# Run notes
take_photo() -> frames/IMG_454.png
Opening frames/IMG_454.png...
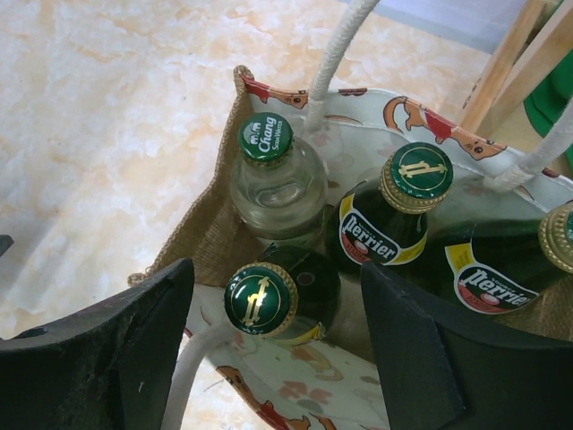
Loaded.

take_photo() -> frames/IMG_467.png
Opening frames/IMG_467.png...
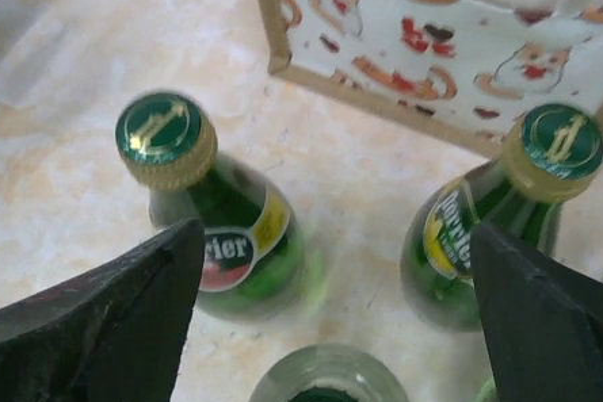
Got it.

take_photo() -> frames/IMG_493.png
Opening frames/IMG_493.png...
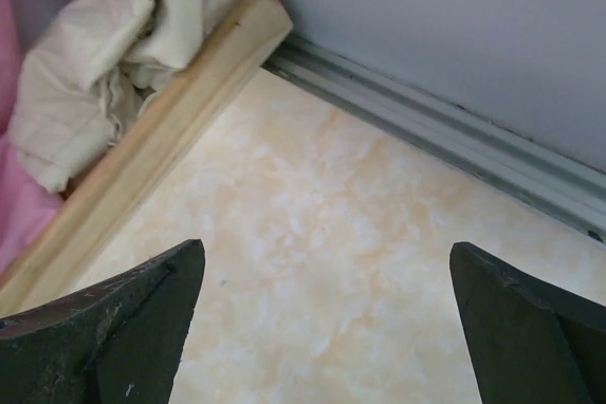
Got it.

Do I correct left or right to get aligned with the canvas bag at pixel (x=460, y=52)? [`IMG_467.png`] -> In the photo, the canvas bag at pixel (x=460, y=52) is found to the right of the gripper.
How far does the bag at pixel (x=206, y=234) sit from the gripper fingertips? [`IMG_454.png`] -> The bag at pixel (x=206, y=234) sits 72 millimeters from the gripper's fingertips.
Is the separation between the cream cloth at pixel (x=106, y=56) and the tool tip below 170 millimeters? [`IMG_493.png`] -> no
